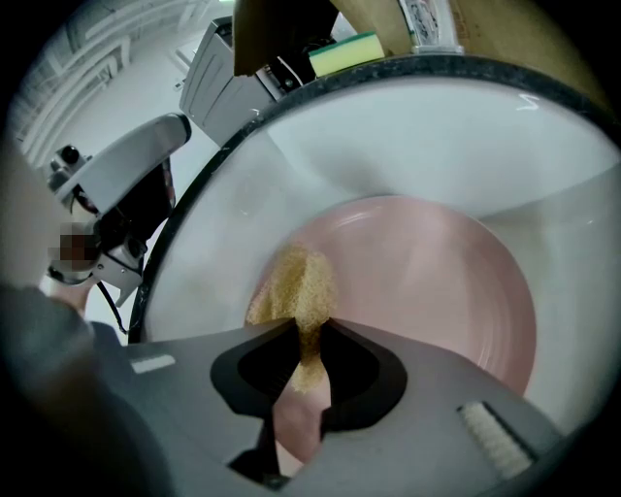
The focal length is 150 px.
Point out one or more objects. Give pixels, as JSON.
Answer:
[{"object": "plate", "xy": [438, 282]}, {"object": "sponge", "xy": [297, 286]}]

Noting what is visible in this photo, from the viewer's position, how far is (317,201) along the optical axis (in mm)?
202

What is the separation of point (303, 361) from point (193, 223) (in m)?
0.184

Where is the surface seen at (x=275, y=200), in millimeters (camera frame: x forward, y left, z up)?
(197, 52, 64)

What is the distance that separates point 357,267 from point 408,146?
5.02 inches

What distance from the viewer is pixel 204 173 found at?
13.8 centimetres

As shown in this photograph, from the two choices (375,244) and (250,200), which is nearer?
(375,244)

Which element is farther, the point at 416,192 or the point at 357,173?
the point at 357,173

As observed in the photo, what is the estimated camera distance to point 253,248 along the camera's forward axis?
18.8 centimetres

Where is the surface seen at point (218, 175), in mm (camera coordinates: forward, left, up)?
(152, 115, 87)

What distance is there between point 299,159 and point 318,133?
53 millimetres

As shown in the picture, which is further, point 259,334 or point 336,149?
point 336,149

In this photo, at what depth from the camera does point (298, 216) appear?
0.653 ft

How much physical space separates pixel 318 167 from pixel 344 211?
7.2cm

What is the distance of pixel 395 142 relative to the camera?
10.6 centimetres

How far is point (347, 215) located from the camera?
166 mm

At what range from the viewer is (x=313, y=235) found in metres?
0.168

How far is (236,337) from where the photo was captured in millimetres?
67
